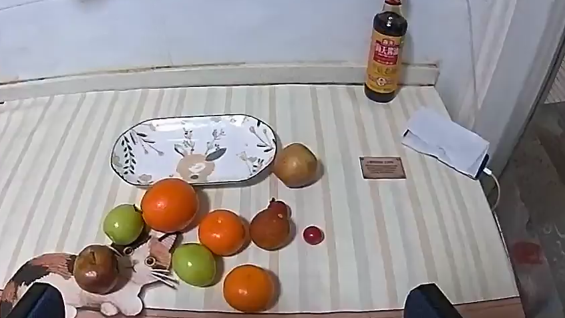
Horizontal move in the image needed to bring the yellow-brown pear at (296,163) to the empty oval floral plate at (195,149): left.
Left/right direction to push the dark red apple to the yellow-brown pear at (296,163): right.
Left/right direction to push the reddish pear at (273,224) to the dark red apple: left.
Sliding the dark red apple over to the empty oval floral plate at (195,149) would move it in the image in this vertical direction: up.
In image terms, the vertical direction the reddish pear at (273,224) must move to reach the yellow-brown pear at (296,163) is up.
